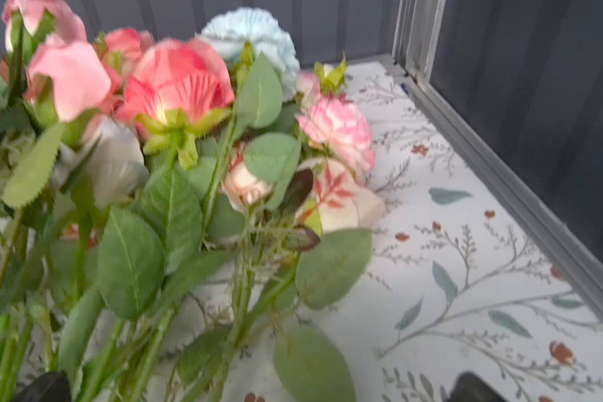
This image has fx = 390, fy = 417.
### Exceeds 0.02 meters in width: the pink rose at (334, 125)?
Yes.

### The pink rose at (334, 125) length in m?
0.059

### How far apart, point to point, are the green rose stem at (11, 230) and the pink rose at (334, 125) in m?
0.200

